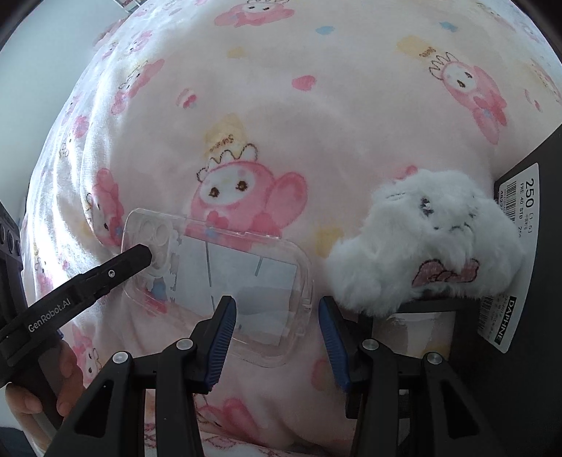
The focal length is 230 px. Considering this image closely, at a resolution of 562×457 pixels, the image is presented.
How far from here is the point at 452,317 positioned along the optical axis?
0.288 feet

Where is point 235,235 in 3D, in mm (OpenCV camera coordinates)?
(-26, 4, 127)

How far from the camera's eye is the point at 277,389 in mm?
104

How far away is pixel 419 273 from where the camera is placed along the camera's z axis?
7.5cm

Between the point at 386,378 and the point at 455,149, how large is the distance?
0.404 feet

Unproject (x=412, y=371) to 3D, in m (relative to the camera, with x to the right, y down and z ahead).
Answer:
(0.049, 0.051, 0.060)

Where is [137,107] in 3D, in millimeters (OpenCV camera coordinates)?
(-142, -124, 168)

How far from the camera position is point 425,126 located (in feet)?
0.33

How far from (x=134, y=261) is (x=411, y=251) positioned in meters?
0.16

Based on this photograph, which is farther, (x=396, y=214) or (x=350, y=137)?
(x=350, y=137)

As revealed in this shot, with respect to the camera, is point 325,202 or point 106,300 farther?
point 106,300

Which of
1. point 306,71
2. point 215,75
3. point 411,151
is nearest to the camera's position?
point 411,151

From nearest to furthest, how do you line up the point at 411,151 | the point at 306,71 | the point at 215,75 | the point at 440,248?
the point at 440,248, the point at 411,151, the point at 306,71, the point at 215,75

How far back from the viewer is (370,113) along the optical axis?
0.11 meters

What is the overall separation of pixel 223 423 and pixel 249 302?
0.307ft

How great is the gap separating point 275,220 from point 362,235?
0.05 m

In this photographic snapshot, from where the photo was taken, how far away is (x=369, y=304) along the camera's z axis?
0.08 meters

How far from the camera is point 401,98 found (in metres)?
0.11

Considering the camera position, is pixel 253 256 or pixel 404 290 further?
pixel 253 256

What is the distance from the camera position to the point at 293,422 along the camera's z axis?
0.10 metres

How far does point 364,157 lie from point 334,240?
0.05m

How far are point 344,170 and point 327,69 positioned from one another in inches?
3.05

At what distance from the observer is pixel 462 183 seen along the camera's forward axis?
70 mm
